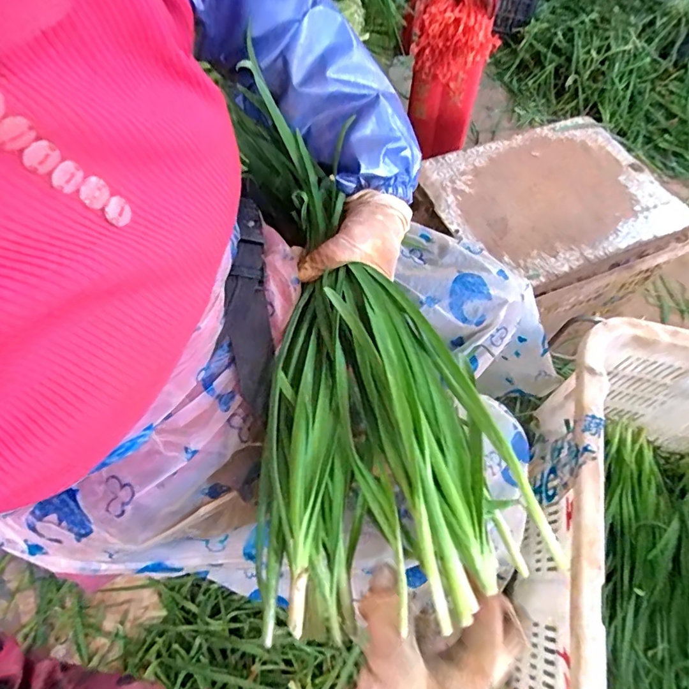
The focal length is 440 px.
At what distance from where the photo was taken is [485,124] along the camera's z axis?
1.210m

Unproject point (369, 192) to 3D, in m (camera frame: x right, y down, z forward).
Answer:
(0.020, -0.126, 0.362)

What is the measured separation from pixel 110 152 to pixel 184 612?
691 millimetres

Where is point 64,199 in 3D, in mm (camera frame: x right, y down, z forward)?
(-113, -59, 176)

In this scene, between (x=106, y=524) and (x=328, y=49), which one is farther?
(x=328, y=49)

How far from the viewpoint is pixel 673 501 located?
2.238 ft

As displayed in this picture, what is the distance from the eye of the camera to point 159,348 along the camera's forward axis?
23.1 cm

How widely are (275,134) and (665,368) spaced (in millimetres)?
578

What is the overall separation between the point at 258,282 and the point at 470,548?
239 mm

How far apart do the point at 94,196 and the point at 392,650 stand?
271 millimetres

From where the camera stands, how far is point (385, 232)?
0.358 m

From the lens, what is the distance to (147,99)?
7.96 inches

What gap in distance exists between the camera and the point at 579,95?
3.859 ft

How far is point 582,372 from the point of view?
0.528m

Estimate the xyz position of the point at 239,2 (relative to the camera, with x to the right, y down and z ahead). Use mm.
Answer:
(-67, -218, 279)

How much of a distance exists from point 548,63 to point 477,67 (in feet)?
1.831

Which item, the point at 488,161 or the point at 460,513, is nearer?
the point at 460,513

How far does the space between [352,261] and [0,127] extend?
24.2cm

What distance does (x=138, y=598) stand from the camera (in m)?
0.694

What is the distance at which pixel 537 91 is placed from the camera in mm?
1231

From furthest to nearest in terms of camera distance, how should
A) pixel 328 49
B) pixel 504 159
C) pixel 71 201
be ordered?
pixel 504 159, pixel 328 49, pixel 71 201

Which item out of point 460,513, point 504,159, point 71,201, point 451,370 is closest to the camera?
point 71,201

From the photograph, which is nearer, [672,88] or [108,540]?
[108,540]
